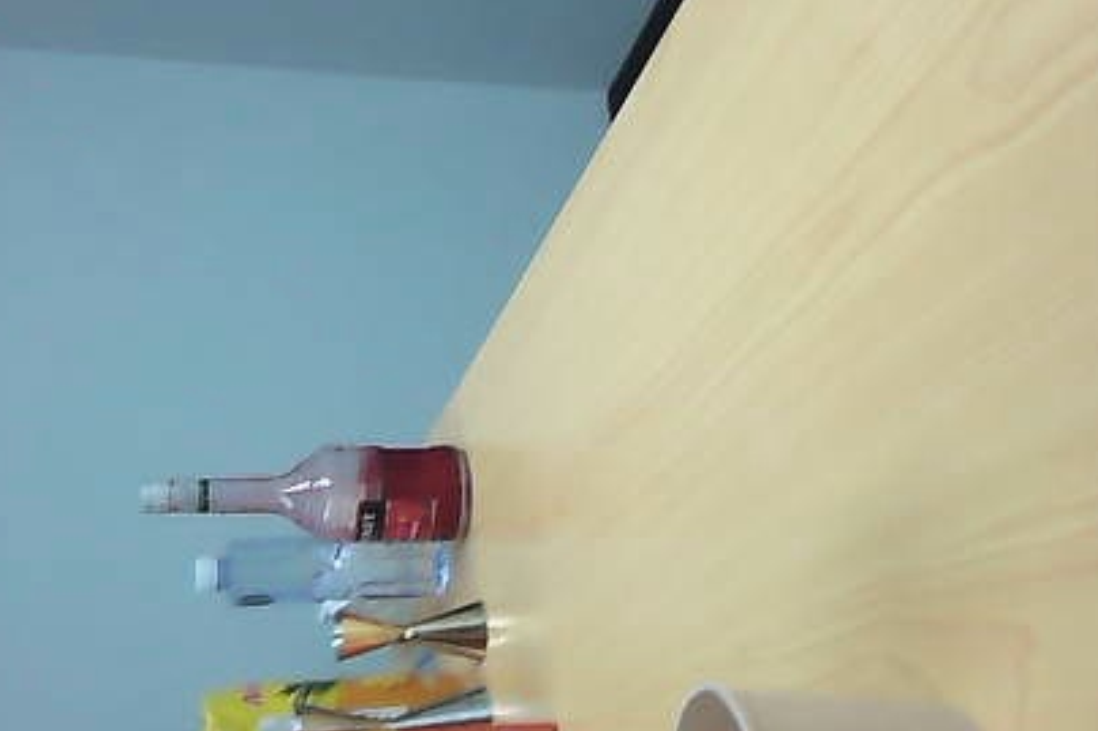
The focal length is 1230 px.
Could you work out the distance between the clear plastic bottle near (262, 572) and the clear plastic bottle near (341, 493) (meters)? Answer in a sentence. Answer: The estimated distance from the clear plastic bottle near (341, 493) to the clear plastic bottle near (262, 572) is 0.140 metres.
